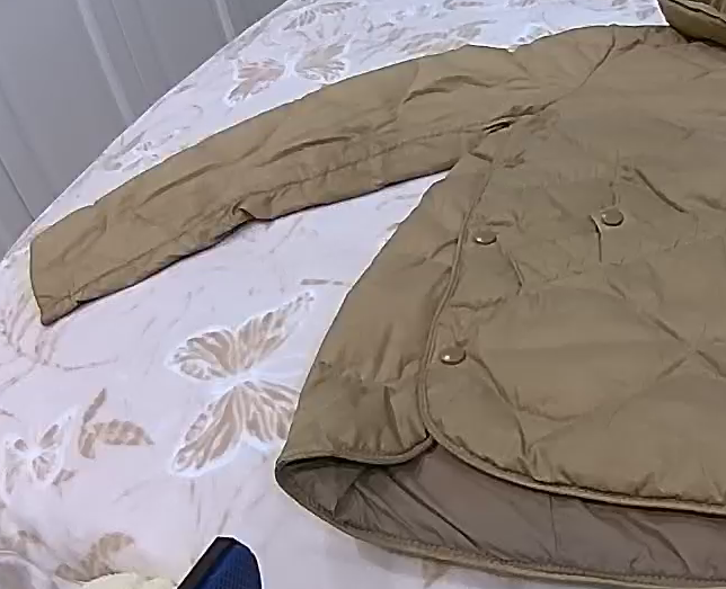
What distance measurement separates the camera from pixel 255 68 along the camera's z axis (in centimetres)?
73.7

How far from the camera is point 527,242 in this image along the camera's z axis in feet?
1.23

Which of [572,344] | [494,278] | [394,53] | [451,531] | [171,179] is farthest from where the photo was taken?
[394,53]

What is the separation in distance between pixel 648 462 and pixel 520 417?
5.9 cm

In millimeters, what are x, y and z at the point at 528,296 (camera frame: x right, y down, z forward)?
(81, 1, 337)

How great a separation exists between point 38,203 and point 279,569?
3.725ft

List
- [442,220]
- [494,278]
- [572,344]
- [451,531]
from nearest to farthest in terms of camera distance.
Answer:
[451,531] < [572,344] < [494,278] < [442,220]

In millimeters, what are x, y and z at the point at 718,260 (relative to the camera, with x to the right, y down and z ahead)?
(179, -20, 322)

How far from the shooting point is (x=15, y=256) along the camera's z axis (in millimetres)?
567

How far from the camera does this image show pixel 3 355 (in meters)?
0.47

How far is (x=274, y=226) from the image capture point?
0.50 m

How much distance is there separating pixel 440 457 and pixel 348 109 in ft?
1.19

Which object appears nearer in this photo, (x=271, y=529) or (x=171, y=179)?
(x=271, y=529)

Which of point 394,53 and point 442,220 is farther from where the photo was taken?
point 394,53

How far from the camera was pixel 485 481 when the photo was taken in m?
0.27

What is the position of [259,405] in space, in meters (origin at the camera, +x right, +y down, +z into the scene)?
(-0.056, 0.057, 0.363)

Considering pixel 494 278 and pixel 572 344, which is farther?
pixel 494 278

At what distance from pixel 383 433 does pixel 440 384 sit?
36mm

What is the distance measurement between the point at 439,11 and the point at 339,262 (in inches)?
18.07

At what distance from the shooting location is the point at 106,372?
0.42 metres

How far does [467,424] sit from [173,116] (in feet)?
1.77

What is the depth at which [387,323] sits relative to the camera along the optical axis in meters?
0.35

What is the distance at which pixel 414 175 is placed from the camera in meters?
0.50
